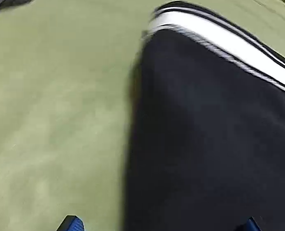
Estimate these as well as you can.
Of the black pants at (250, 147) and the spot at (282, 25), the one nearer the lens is the black pants at (250, 147).
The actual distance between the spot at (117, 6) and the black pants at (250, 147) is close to 24.2 centimetres.
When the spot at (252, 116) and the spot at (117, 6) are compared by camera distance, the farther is the spot at (117, 6).
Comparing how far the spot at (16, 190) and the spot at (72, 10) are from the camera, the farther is the spot at (72, 10).
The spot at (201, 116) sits 15.1 centimetres from the camera.
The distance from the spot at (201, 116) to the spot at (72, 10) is 20.6 centimetres.
